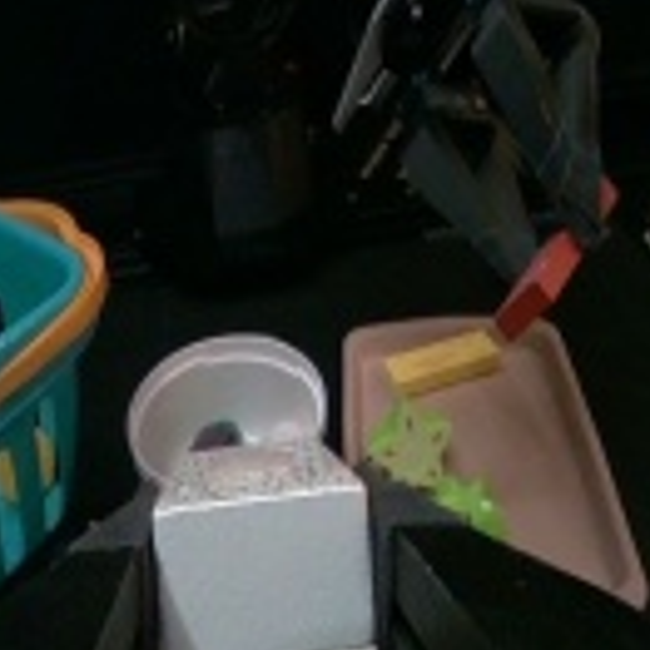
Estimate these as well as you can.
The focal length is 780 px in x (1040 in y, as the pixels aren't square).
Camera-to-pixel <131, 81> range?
approximately 763 millimeters

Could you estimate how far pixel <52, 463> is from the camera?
approximately 479 millimeters

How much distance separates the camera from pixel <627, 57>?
approximately 789 millimeters

